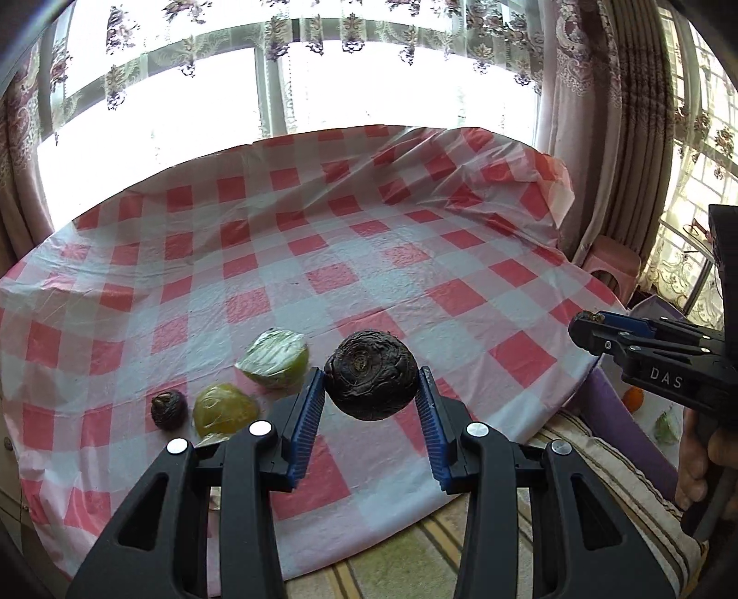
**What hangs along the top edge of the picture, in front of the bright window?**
A sheer patterned curtain

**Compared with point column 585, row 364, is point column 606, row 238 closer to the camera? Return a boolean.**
False

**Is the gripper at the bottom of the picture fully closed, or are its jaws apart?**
Its jaws are apart

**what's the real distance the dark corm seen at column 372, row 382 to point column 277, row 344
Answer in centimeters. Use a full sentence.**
The direct distance between the dark corm seen at column 372, row 382 and point column 277, row 344 works out to 14.9 centimeters.

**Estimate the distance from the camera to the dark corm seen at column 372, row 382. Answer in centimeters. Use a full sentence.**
Seen from the camera, the dark corm seen at column 372, row 382 lies at a depth of 11.2 centimeters.

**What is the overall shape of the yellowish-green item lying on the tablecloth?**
Roughly round

